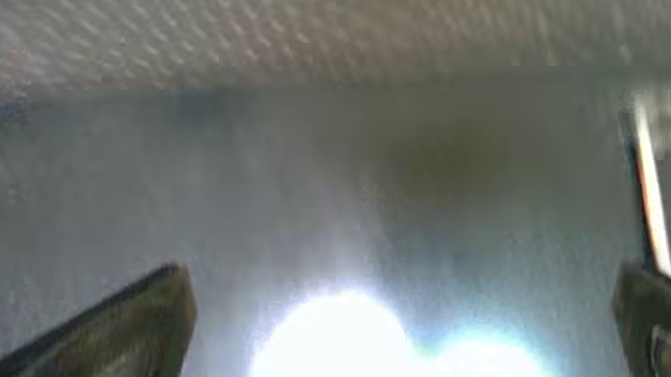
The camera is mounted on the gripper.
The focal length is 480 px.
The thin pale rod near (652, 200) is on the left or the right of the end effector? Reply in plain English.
Measured against the claw, the thin pale rod near (652, 200) lies right.

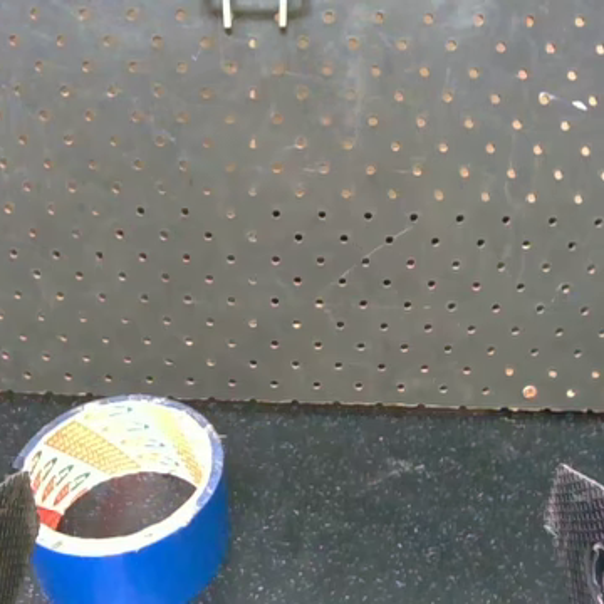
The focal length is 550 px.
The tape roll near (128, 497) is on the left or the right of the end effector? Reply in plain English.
Measured against the claw, the tape roll near (128, 497) lies left.

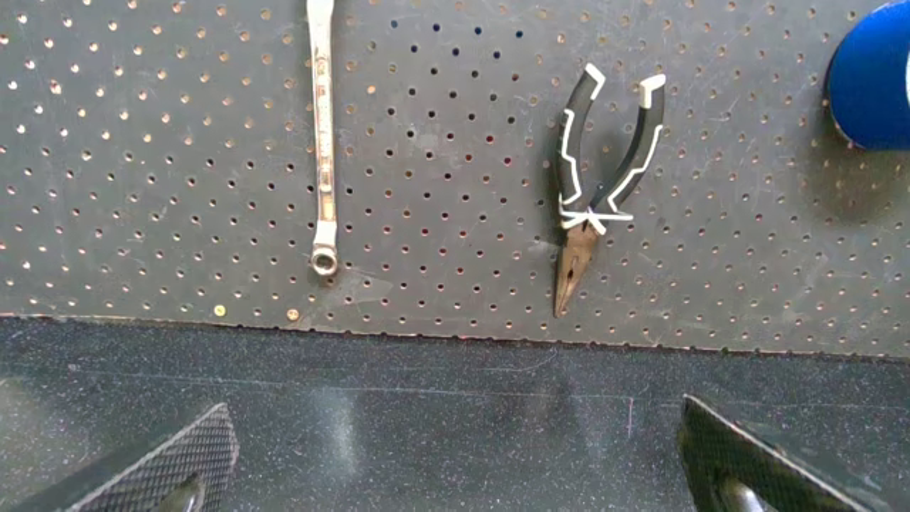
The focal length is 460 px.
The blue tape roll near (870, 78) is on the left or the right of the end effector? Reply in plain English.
Measured against the claw, the blue tape roll near (870, 78) lies right.

